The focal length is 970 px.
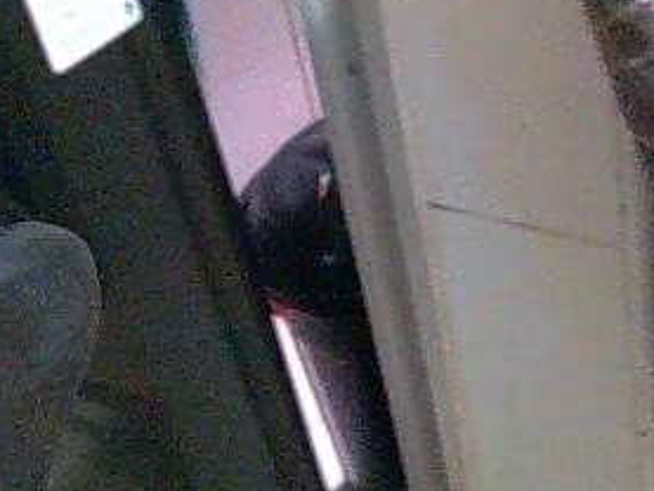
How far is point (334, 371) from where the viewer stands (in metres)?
0.838

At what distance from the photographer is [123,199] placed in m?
0.463

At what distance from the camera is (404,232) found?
1.921ft

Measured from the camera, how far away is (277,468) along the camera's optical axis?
2.045 feet

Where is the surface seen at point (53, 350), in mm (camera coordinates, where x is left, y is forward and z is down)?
(26, 91, 10)

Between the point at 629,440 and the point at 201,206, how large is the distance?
0.953 feet

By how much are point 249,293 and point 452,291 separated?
0.133 metres

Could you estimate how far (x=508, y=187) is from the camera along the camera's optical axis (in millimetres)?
529

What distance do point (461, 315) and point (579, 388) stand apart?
84 mm

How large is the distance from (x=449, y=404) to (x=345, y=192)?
0.559ft

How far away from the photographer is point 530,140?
1.630 feet

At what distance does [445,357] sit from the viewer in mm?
636

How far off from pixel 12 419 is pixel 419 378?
1.945ft

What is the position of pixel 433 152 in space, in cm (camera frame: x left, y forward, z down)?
(-6.0, 54.3, -5.3)

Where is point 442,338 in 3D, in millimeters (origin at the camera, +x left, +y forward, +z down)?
(-75, 629, 60)

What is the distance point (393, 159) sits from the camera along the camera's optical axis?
560 millimetres

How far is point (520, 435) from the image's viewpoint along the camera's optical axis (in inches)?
25.63
